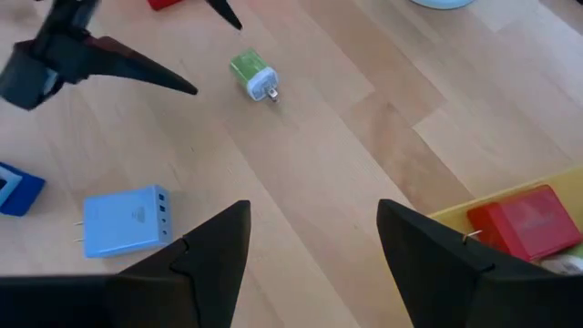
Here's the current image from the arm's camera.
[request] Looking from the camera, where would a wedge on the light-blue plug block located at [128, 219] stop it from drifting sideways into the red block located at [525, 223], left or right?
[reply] right
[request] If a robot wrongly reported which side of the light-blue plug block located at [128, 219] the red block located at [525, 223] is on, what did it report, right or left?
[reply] left
